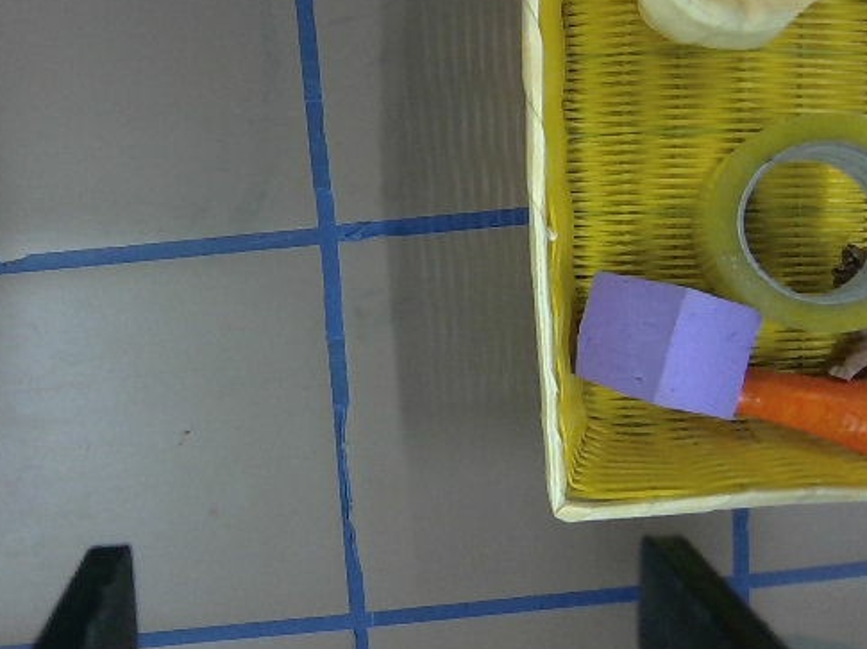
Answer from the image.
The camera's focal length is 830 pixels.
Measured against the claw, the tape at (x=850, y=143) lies right.
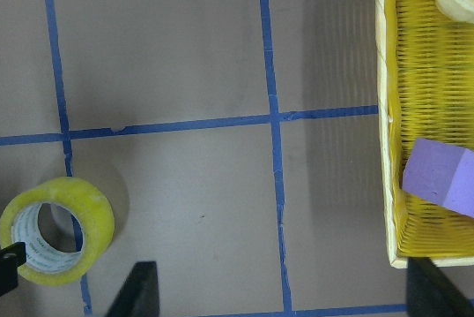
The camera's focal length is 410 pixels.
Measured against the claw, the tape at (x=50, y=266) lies left.
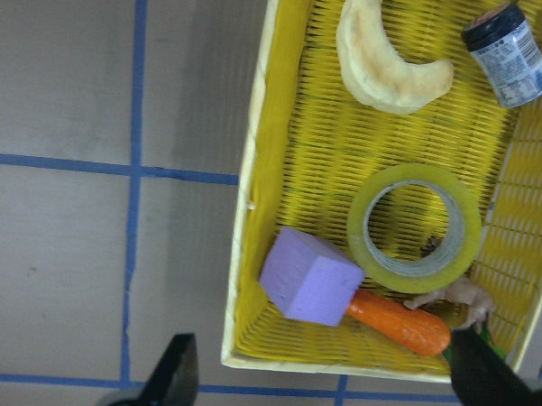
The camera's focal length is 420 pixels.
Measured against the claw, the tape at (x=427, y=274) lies right.
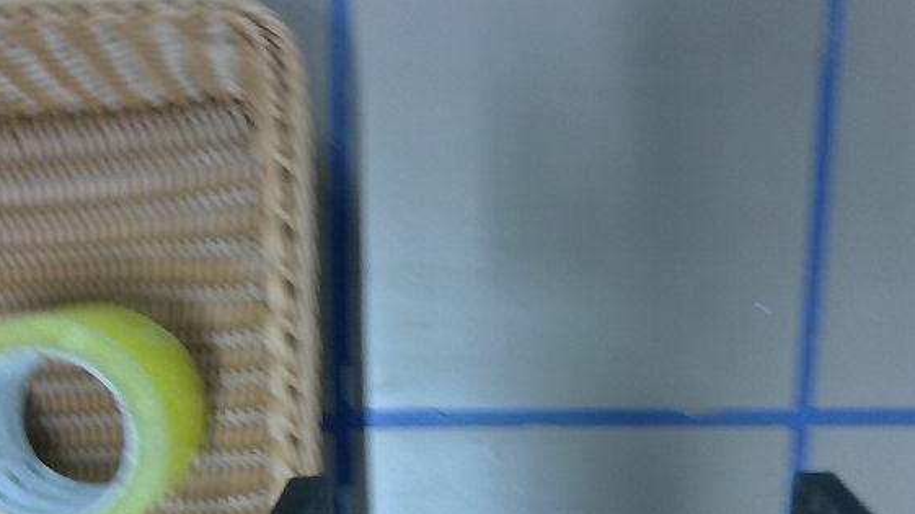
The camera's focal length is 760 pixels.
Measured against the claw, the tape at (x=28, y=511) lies left.
